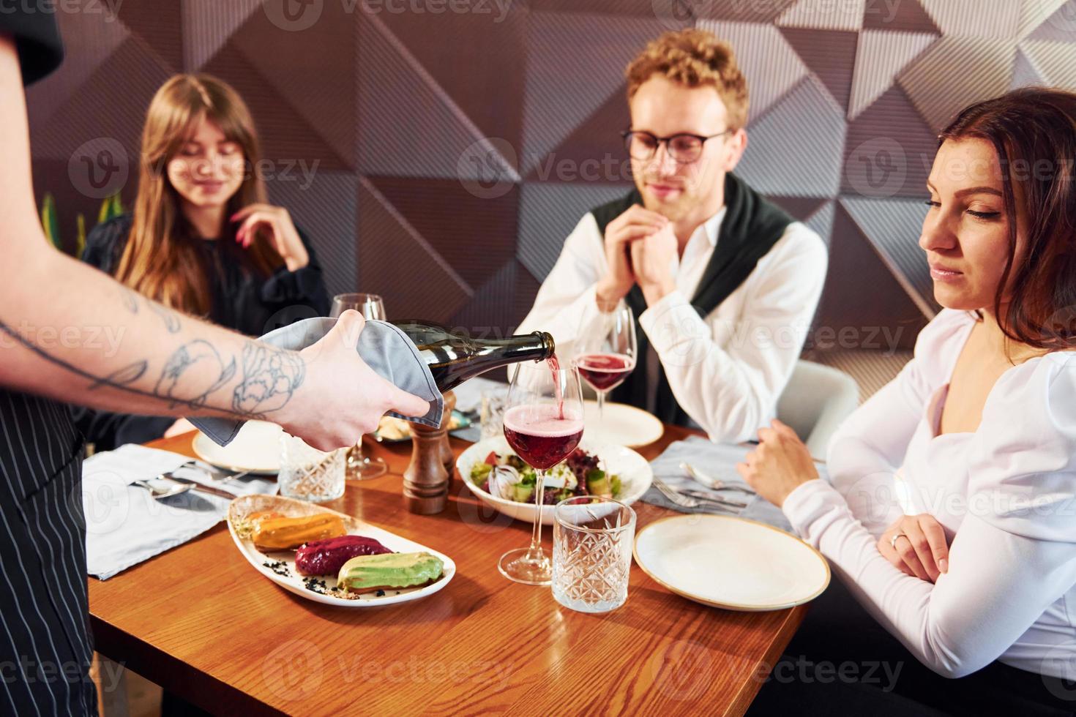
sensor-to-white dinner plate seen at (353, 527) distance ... 126 centimetres
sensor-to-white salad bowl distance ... 142 centimetres
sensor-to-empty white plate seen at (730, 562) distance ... 126 centimetres
